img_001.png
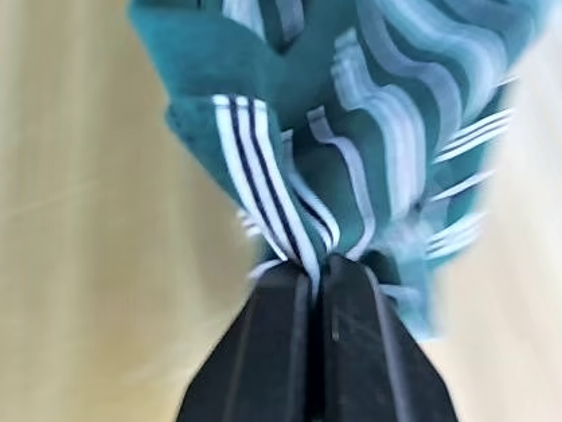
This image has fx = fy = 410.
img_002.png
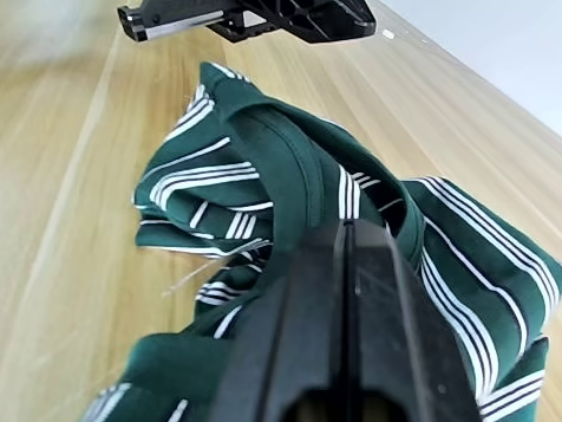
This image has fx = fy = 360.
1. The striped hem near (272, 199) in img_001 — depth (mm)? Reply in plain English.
Along the camera's viewing axis, the striped hem near (272, 199) in img_001 is 84mm out.
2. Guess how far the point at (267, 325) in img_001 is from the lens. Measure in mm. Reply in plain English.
Measured from the camera, the point at (267, 325) in img_001 is 64mm away.
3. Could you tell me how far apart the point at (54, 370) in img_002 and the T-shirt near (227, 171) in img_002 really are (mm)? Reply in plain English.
Going straight from the point at (54, 370) in img_002 to the T-shirt near (227, 171) in img_002 covers 93mm.
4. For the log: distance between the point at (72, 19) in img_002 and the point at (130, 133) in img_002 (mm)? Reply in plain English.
Going straight from the point at (72, 19) in img_002 to the point at (130, 133) in img_002 covers 184mm.
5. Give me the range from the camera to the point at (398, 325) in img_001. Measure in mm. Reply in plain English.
Relative to the camera, the point at (398, 325) in img_001 sits at a depth of 67mm.
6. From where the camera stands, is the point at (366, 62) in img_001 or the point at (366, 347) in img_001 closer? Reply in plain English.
Looking at the point at (366, 62) in img_001 and the point at (366, 347) in img_001, the camera sits closer to the point at (366, 347) in img_001.
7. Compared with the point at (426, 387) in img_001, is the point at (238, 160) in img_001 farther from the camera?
yes
